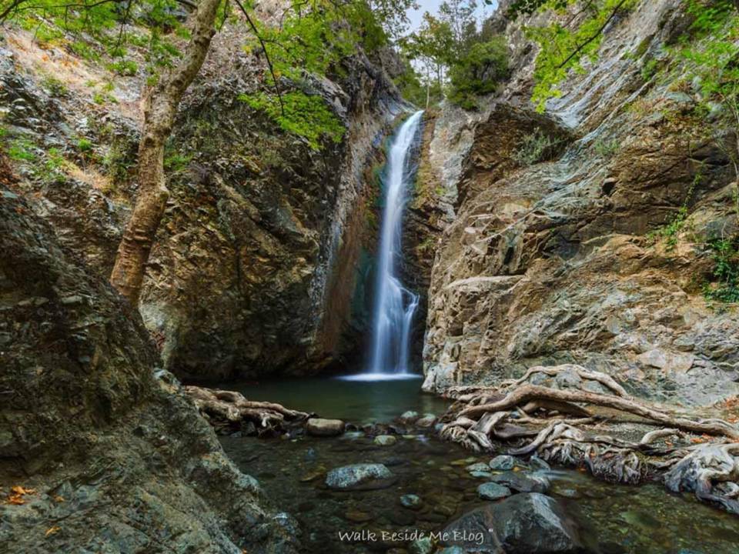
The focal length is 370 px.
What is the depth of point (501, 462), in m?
5.04
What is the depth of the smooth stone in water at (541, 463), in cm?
507.0
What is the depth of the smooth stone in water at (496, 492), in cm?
418.0
